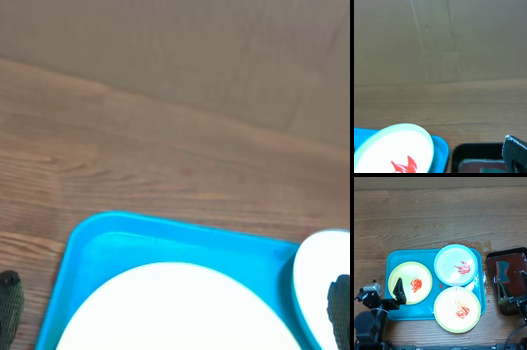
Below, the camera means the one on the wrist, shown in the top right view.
Q: Is it a move to the right to line the TCP up with the blue plate at (440,156)?
(A) No
(B) Yes
A: B
Q: The blue plate at (440,156): still ahead of the fingertips after they advance 10 inches in the direction they face?
(A) No
(B) Yes
A: A
